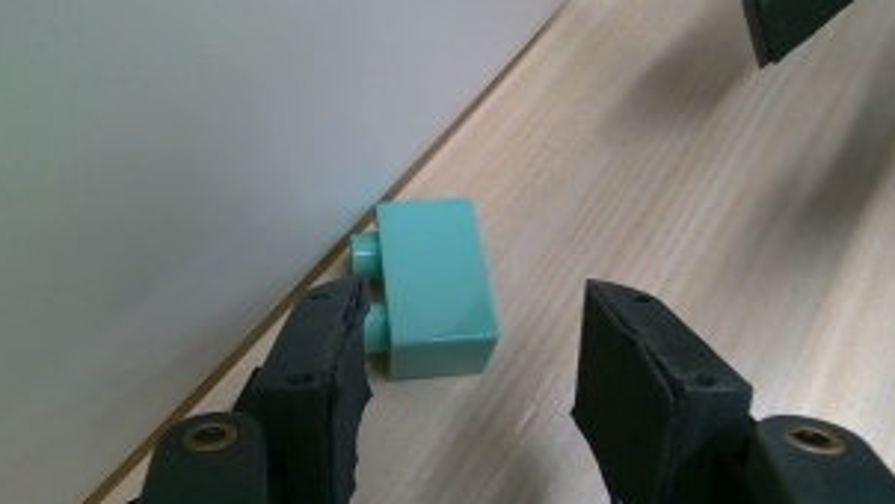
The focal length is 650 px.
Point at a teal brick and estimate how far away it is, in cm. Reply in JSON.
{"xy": [431, 289], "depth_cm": 11.6}
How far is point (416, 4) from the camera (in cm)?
10.1
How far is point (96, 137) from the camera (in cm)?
6.3
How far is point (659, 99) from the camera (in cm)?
16.9
